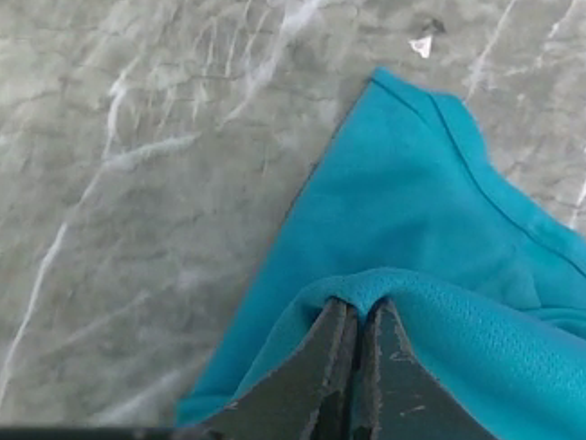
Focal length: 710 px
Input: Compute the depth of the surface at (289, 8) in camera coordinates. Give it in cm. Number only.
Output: 24.2
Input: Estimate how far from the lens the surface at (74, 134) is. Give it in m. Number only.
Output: 0.222
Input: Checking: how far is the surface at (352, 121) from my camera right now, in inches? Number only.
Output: 10.0
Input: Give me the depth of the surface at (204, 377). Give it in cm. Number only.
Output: 24.4
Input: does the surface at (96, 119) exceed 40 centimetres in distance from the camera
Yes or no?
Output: No
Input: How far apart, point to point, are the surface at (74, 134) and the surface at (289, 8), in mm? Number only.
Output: 81
